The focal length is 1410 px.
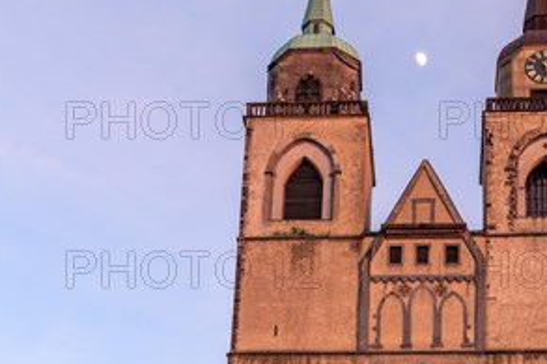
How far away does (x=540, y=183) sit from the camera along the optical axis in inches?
1704

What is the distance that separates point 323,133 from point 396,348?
25.6 ft

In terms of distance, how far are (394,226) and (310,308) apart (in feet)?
11.9

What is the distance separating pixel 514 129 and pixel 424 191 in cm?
358

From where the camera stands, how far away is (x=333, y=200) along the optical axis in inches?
1695

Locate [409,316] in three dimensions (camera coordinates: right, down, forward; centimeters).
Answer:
(392, 386, 4070)

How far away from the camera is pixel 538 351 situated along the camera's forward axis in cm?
3949

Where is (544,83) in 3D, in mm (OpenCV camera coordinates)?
(8664, -3168, 45328)

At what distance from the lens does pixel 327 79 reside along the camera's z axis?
46109 mm

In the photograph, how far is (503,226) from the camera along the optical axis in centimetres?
4211

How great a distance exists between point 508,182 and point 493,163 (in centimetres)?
87

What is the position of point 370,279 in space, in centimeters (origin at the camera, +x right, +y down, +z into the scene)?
(284, 284, 4139)

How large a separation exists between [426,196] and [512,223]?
269 centimetres

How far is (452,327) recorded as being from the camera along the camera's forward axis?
40379 millimetres

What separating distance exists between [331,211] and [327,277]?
2320 millimetres

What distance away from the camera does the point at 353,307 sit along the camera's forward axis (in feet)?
134

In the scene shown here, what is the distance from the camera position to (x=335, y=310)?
40.9 meters

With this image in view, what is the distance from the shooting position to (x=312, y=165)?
4412 centimetres
